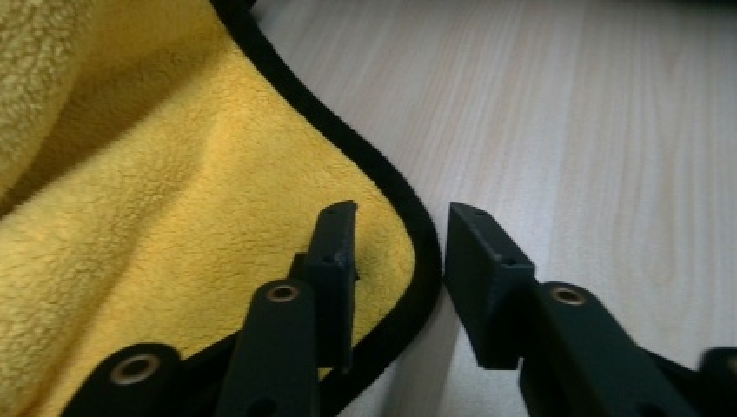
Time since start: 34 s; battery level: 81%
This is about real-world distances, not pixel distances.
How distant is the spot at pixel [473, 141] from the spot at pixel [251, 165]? 0.080 m
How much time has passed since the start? 34 seconds have passed since the start.
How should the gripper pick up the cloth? Close the fingers on the trimmed edge and lift slowly so the soft fabric doesn't slip out.
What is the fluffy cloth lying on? The cloth is lying on a pale surface with a wood-grain look.
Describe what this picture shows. A black two-fingered gripper is held open over the edge of a fuzzy yellow cloth with black trim, which lies on a light wood-grain surface.
